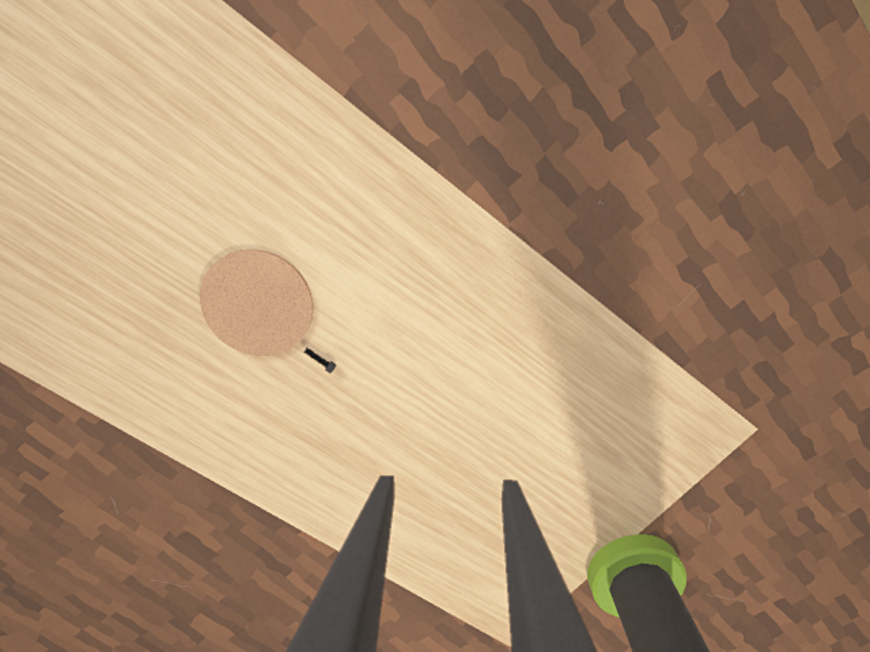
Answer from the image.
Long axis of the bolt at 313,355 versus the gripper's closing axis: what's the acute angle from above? 38 degrees
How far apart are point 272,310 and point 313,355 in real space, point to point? 0.05 metres
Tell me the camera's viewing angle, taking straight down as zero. 21 degrees
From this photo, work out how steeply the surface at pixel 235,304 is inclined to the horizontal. 0 degrees
